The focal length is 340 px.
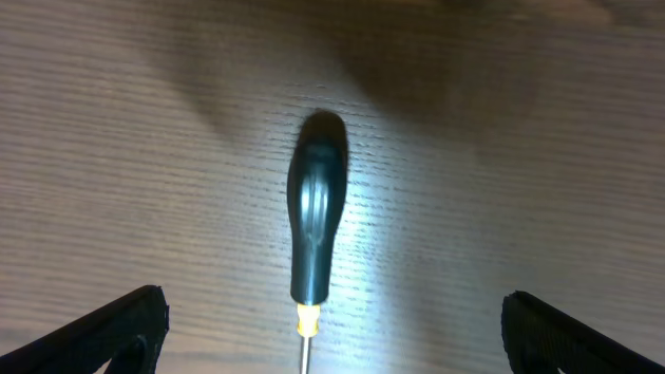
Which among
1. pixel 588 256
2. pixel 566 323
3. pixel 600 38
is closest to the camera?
pixel 566 323

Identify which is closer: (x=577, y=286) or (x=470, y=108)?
(x=470, y=108)

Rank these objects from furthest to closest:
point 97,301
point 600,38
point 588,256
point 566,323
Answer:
point 97,301 > point 588,256 > point 600,38 > point 566,323

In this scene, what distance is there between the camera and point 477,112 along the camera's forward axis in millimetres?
133

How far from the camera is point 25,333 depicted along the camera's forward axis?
20.0 centimetres

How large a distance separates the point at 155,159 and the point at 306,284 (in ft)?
0.28

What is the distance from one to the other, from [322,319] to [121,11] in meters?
0.16

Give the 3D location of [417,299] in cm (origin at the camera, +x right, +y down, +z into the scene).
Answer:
(4.3, 5.6, 17.1)

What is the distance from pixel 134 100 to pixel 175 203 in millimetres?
47

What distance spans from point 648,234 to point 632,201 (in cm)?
2.0

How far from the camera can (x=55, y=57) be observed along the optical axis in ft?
0.45

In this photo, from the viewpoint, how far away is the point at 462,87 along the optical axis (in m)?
0.13

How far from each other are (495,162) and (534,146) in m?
0.02

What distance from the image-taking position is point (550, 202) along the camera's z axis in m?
0.15

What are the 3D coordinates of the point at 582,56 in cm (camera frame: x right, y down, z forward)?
(9.1, -4.8, 12.3)

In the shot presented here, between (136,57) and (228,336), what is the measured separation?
0.480 ft

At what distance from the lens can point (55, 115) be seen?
0.479ft

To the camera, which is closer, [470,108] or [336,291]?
[470,108]

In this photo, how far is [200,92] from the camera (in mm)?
138

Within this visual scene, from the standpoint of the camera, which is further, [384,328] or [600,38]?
[384,328]

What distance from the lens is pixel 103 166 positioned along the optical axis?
0.15 metres

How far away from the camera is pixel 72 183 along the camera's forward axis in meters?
0.16

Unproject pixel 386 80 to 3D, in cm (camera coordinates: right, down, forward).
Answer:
(2.1, -4.1, 13.1)
